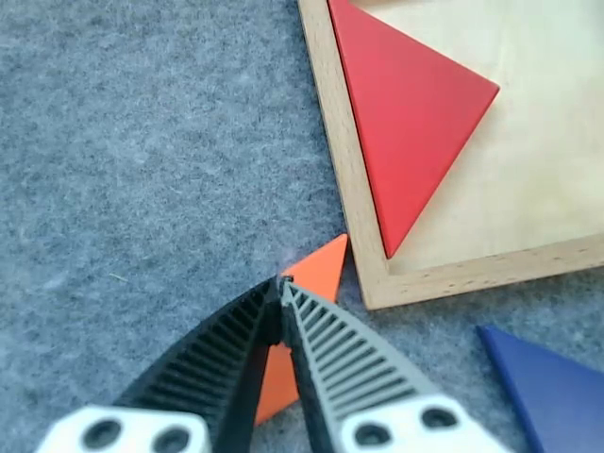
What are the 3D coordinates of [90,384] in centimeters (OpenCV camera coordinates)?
(-6.9, 5.1, 13.9)

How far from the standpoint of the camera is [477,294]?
139mm

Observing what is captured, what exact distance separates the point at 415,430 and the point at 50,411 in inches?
4.87

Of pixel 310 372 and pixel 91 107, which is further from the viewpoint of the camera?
pixel 91 107

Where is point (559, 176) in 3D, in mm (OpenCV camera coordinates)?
(85, -17, 142)

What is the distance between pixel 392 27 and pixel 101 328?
141 mm

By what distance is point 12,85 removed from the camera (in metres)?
0.16

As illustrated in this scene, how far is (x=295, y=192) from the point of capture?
0.15 metres

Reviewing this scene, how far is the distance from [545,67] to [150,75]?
5.58 inches

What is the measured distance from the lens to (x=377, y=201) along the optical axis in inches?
5.36

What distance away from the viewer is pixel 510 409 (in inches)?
5.17

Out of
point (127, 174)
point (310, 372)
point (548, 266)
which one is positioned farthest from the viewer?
point (127, 174)

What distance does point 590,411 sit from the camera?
123 mm

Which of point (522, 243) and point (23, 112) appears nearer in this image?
point (522, 243)

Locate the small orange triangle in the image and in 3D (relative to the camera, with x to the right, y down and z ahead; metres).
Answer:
[311,274], at (0.003, 0.015, 0.134)

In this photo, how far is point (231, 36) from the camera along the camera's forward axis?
0.16 meters

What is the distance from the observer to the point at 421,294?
0.13m

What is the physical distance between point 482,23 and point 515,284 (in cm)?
9.3
